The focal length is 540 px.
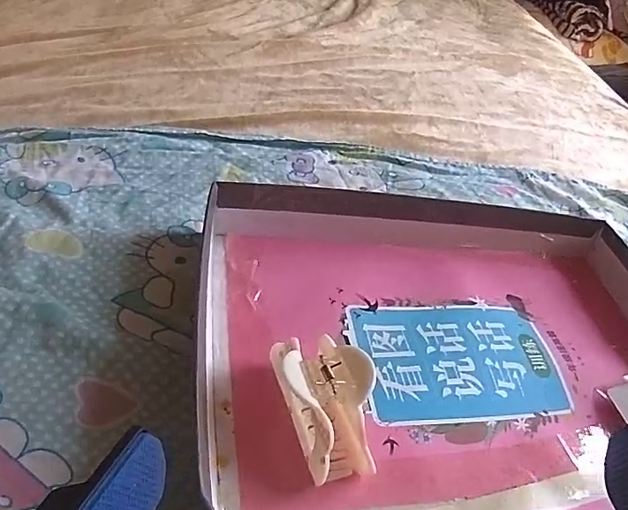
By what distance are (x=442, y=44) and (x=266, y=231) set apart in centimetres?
59.0

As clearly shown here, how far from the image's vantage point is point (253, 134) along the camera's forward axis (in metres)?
0.441

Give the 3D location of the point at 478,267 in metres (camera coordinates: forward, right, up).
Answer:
(0.362, 0.112, -0.008)

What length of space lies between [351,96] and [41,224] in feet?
1.157

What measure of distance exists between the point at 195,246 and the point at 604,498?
27.3cm

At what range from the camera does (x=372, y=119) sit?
518 mm

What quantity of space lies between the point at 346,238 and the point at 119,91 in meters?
0.277

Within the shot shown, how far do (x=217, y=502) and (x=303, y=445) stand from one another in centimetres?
4.5

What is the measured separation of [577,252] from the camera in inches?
15.52

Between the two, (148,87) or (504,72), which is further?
(504,72)

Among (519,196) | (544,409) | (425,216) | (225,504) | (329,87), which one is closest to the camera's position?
(225,504)

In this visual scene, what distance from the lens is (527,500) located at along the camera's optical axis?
0.731 feet

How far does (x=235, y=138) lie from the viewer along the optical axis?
428mm

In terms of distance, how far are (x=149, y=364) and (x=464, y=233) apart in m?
0.228

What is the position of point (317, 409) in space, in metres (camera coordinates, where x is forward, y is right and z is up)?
(0.213, 0.001, -0.062)

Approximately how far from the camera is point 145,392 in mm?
242

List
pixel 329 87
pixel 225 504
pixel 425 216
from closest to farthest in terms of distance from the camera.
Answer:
1. pixel 225 504
2. pixel 425 216
3. pixel 329 87

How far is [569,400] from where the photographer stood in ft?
0.908

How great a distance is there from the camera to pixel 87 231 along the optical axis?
12.49 inches

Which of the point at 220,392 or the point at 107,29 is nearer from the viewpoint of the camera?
the point at 220,392

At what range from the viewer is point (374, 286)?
32.8 cm

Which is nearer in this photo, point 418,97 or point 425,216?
point 425,216

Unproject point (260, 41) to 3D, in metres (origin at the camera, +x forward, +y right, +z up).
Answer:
(0.614, -0.069, 0.253)
